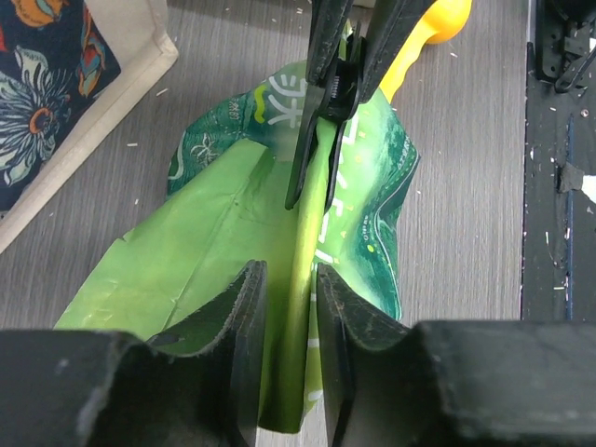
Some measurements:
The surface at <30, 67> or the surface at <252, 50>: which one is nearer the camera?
the surface at <30, 67>
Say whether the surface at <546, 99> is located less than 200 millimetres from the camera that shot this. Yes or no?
no
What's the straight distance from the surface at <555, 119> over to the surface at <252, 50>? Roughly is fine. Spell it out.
three hundred forty-eight millimetres
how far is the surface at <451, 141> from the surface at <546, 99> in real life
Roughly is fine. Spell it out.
one hundred forty-five millimetres
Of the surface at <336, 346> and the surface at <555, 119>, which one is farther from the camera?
the surface at <555, 119>
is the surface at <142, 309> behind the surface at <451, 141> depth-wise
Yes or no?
no
